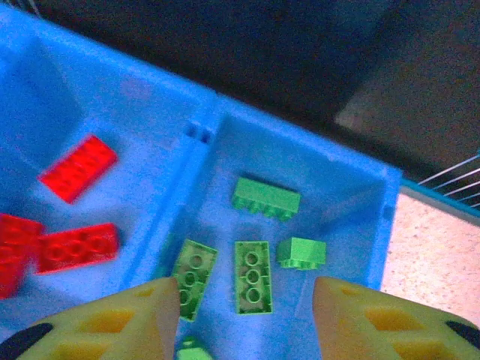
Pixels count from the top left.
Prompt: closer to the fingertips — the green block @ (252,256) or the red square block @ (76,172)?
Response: The green block.

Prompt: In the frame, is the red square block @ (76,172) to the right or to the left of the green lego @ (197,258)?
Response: Left.

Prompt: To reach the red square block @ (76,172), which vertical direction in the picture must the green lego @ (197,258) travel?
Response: Up.

